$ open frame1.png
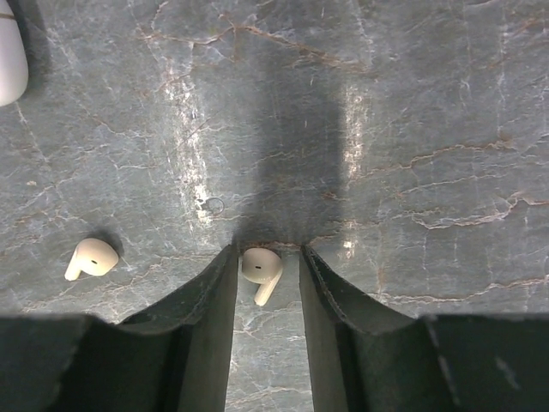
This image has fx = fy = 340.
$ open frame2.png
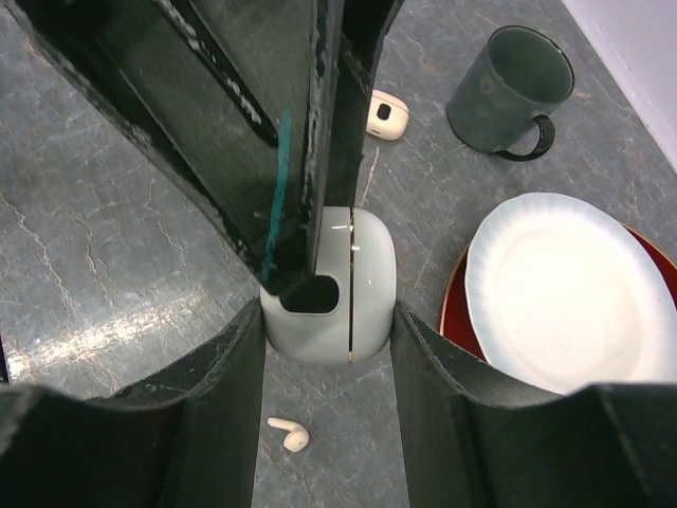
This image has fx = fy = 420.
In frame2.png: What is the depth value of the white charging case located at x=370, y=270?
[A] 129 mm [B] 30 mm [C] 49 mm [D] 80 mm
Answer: A
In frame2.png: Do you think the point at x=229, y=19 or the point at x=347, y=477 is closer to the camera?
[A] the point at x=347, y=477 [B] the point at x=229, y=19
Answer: B
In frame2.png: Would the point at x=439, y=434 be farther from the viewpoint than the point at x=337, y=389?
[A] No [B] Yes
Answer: A
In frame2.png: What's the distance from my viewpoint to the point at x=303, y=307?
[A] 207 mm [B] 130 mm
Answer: B
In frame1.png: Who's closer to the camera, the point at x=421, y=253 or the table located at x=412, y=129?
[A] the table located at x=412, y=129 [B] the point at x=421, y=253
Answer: A
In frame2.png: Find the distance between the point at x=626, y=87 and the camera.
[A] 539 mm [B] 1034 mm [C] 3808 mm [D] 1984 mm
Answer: A
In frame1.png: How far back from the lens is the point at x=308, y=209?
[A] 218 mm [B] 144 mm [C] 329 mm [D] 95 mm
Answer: B
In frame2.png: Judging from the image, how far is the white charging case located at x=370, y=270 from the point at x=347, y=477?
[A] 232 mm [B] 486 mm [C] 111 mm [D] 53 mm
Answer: A
